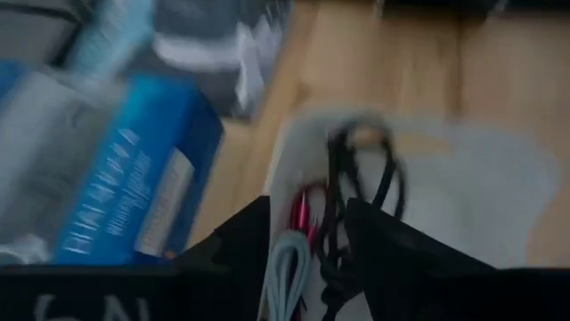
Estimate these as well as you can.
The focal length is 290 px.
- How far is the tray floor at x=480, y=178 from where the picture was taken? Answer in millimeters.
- Looks like 221 mm.
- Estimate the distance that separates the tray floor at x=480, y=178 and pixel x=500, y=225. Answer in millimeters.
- It's about 36 mm.
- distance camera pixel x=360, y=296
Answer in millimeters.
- 195 mm, roughly.
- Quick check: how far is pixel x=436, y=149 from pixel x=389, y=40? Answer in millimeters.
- That's roughly 121 mm.
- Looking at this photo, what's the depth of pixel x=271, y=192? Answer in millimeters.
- Roughly 155 mm from the viewpoint.
